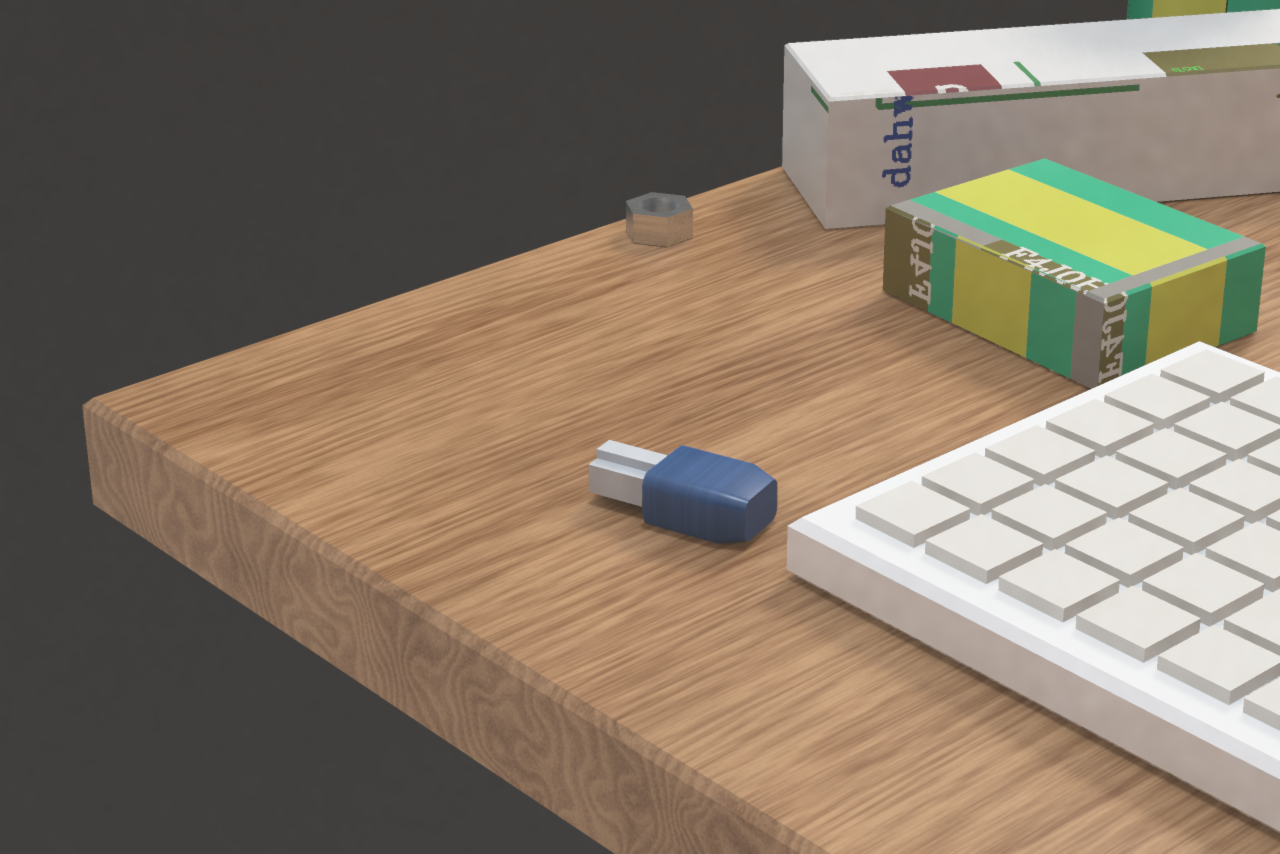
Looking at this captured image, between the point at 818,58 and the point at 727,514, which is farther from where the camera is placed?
the point at 818,58

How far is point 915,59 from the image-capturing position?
27.80 inches

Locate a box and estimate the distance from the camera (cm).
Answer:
(1071, 270), 61.1 cm

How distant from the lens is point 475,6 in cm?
108.3

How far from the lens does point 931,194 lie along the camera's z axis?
0.65 metres

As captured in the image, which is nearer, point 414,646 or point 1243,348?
point 414,646

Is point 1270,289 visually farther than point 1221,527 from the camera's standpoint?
Yes

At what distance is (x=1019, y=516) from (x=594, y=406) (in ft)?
0.40

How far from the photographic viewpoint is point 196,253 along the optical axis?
103.0cm

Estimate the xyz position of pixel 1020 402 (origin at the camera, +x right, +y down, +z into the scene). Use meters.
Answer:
(0.087, -0.006, 0.602)

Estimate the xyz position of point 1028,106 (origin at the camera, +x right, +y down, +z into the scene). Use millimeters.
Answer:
(102, -84, 690)

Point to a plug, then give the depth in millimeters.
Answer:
[688, 490], 540 millimeters

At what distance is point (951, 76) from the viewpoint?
2.275ft

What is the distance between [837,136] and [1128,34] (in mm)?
98

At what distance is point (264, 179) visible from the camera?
3.412 feet

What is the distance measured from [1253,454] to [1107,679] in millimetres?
91

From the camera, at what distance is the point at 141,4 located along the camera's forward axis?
97.5cm

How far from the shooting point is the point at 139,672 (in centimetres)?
108.1

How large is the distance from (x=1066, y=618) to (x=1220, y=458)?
2.86 inches
